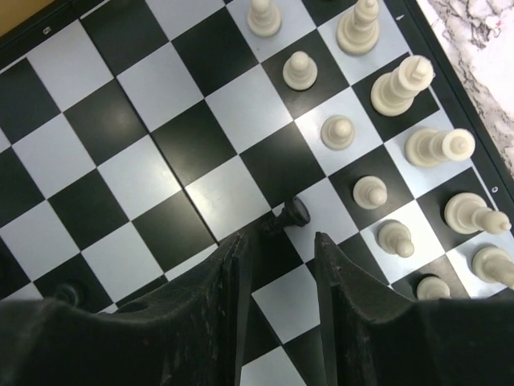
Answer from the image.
Input: how far in front of the tool tip is the black pawn at (293, 216), along the approach
A. 0.031 meters
B. 0.020 meters
Output: B
Input: What's the left-right separation from the fingertips to the board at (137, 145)?
A. 0.072 meters to the left
B. 0.072 meters to the right
Output: A
Input: Along the direction of approach, how far does the board lie ahead of the tips?
A. 0.080 meters
B. 0.047 meters
C. 0.136 meters
Output: B
Input: From the jaws, how far left or right is the black pawn at (293, 216)?
Output: 0.005 meters to the right.
